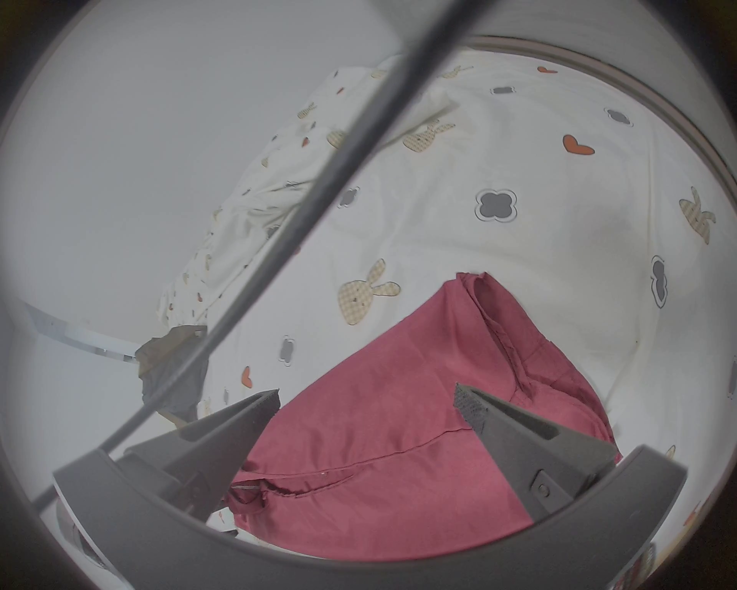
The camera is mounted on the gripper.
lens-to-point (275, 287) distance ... 363mm
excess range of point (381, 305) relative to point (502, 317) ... 78mm
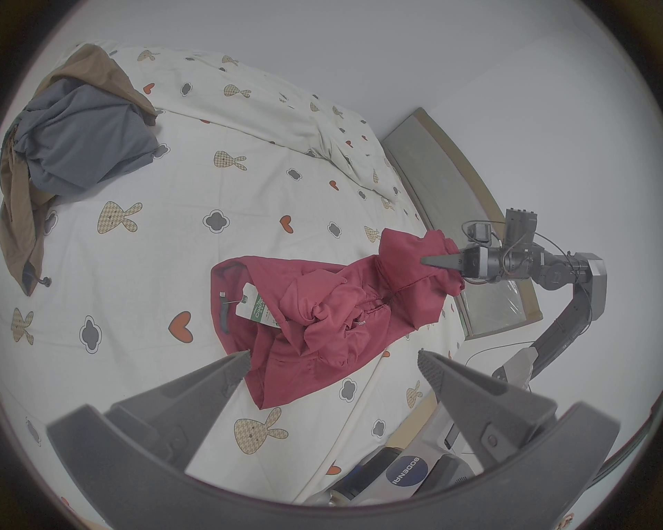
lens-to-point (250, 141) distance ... 410mm
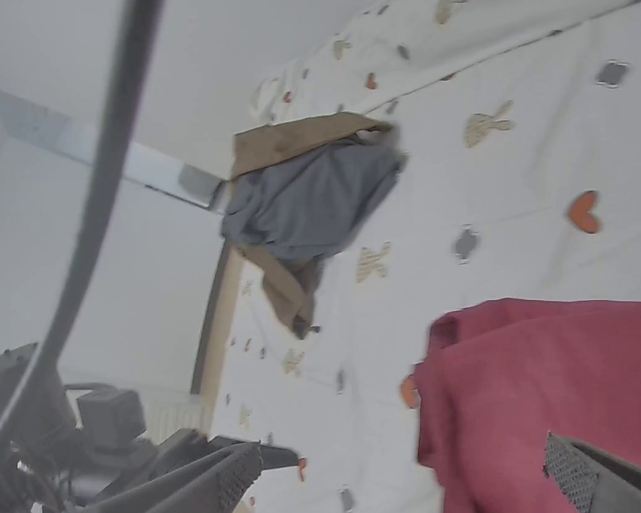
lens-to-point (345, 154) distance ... 527mm
